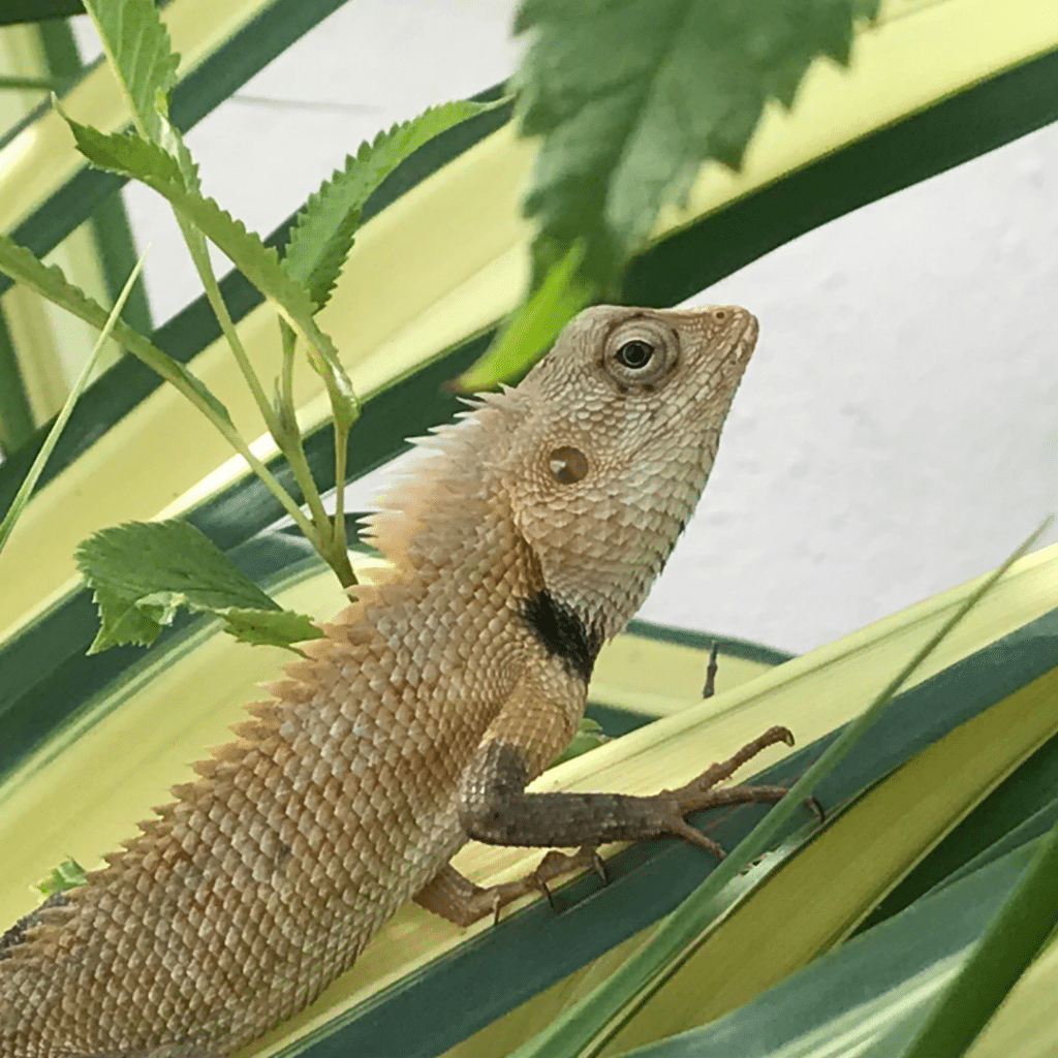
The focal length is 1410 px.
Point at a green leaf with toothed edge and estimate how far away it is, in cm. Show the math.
Pixel: (350, 195)
Endpoints: (289, 274), (458, 100)
Apparent span = sqrt((458 - 289)^2 + (274 - 100)^2) = 243 px
True span ≈ 2.2 cm
Distance from the camera = focal length * true span / apparent span = 1410 * 2.2 / 243 = 12.8 cm
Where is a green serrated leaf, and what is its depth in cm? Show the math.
Pixel: (223, 237)
Endpoints: (64, 115), (354, 396)
Apparent span = sqrt((354 - 64)^2 + (396 - 115)^2) = 404 px
True span ≈ 3.2 cm
Distance from the camera = focal length * true span / apparent span = 1410 * 3.2 / 404 = 11.2 cm
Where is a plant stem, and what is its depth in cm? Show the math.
Pixel: (256, 384)
Endpoints: (174, 210), (329, 536)
Apparent span = sqrt((329 - 174)^2 + (536 - 210)^2) = 361 px
True span ≈ 3.5 cm
Distance from the camera = focal length * true span / apparent span = 1410 * 3.5 / 361 = 13.7 cm
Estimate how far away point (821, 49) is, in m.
0.065
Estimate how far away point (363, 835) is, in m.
0.147
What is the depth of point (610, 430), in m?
0.154
